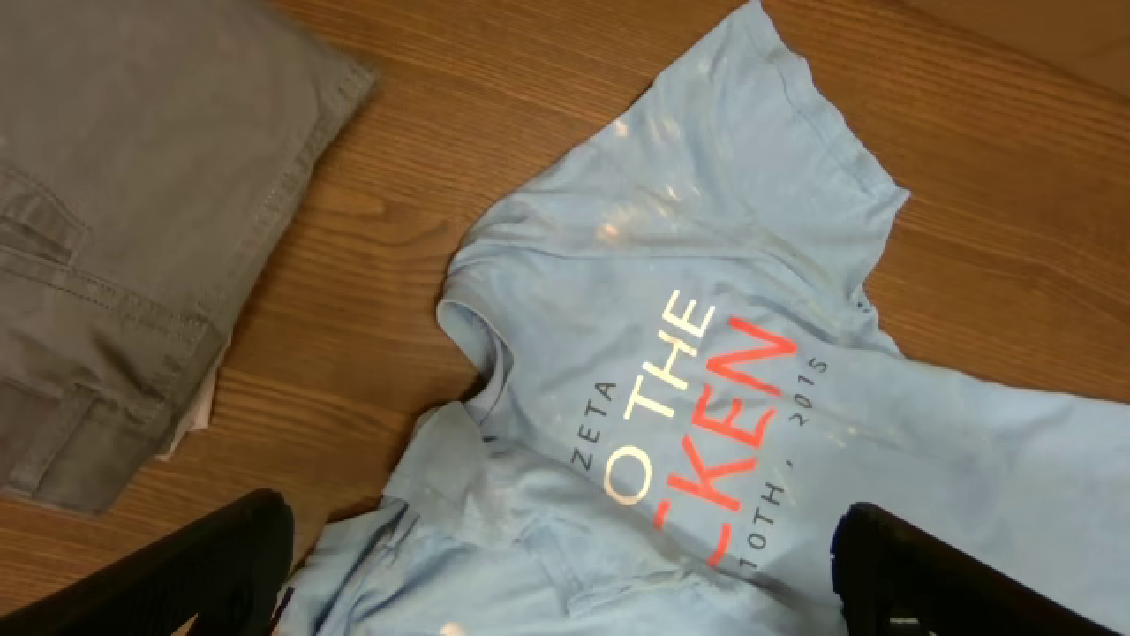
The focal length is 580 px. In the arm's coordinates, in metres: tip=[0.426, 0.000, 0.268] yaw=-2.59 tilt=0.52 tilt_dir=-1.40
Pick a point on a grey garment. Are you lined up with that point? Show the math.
Grey garment: pixel (179, 103)
Spot straight below the gripper: (476, 382)
Error right in the image ≈ -0.145 m
Error up in the image ≈ 0.140 m
Image right, in the arm's axes = (cos(yaw), sin(yaw)) = (cos(-2.59), sin(-2.59)) = (-0.852, -0.524)
Image up, in the arm's axes = (-sin(yaw), cos(yaw)) = (0.524, -0.852)
Move = error right · image right + error up · image up = -0.145 · (-0.852, -0.524) + 0.140 · (0.524, -0.852) = (0.197, -0.043) m
New position = tip + move = (0.426, 0.000) + (0.197, -0.043) = (0.623, -0.043) m
Length of the move = √(0.197² + (-0.043)²) = 0.202 m
Lined up (within 0.02 m)? 0.202 ≥ 0.02, so no
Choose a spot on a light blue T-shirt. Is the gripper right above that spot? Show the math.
Light blue T-shirt: pixel (657, 311)
Spot straight below the gripper: (476, 382)
Error right in the image ≈ 0.119 m
Error up in the image ≈ 0.047 m
Image right, in the arm's axes = (cos(yaw), sin(yaw)) = (cos(-2.59), sin(-2.59)) = (-0.852, -0.524)
Image up, in the arm's axes = (-sin(yaw), cos(yaw)) = (0.524, -0.852)
Move = error right · image right + error up · image up = 0.119 · (-0.852, -0.524) + 0.047 · (0.524, -0.852) = (-0.077, -0.102) m
New position = tip + move = (0.426, 0.000) + (-0.077, -0.102) = (0.349, -0.102) m
Length of the move = √((-0.077)² + (-0.102)²) = 0.128 m
Lined up (within 0.02 m)? 0.128 ≥ 0.02, so no
